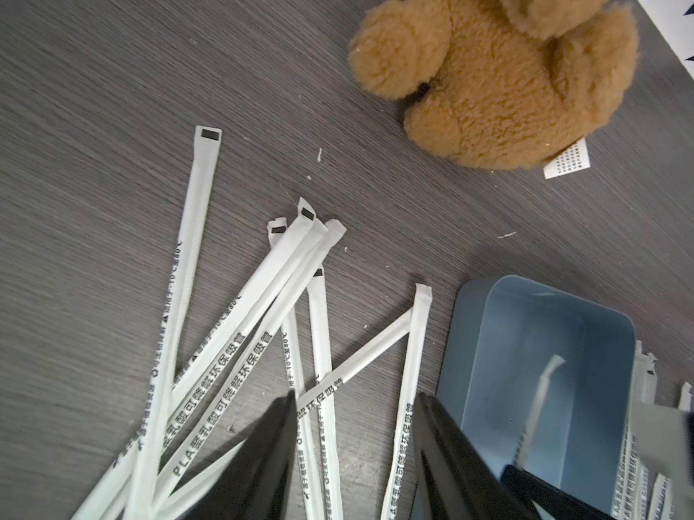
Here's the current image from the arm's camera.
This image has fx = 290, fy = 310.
**Am I right that the surface at <82, 391> is closer to the camera than the surface at <480, 245>, or not?**
Yes.

**Work out how far the surface at <509, 239> is from the camera's viewpoint. No need to be exact.**
About 27 cm.

**Checking: how far is the surface at <58, 44> from my camera right now? No need to be exact.**
About 16 cm.

